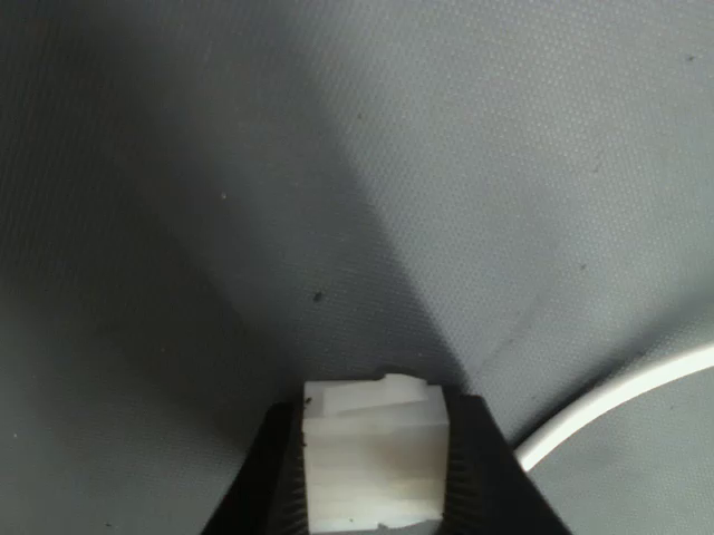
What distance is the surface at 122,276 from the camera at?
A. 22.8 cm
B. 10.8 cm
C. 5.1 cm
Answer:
B.
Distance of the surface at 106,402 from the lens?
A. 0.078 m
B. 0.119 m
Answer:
B.
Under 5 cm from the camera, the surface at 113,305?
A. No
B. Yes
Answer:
A.
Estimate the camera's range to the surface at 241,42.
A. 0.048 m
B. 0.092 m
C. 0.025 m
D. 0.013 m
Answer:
B.
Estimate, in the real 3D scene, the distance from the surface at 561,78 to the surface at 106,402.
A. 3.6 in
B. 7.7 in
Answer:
A.
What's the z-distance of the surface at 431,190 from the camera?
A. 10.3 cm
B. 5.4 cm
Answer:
A.
